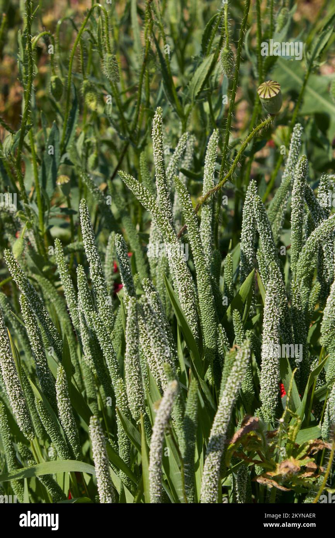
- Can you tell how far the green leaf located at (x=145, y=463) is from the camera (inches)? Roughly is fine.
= 14
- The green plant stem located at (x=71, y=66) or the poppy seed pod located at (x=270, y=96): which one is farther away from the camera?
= green plant stem
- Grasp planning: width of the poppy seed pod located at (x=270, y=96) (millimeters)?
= 12
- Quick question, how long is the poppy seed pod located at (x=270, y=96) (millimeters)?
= 19
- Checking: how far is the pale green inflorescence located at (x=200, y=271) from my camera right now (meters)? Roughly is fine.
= 0.40
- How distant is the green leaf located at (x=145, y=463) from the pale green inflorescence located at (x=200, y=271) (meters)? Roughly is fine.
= 0.10
